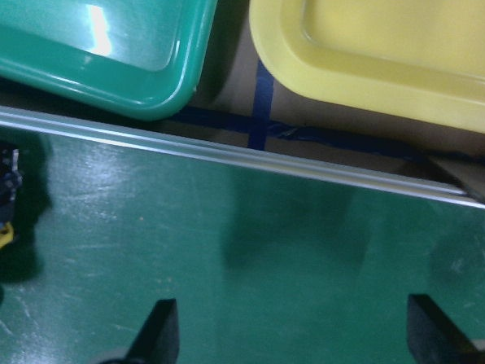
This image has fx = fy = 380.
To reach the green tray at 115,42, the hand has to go left.
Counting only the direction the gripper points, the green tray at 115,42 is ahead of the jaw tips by 54 mm.
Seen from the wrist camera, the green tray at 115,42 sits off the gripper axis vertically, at 119 mm up.
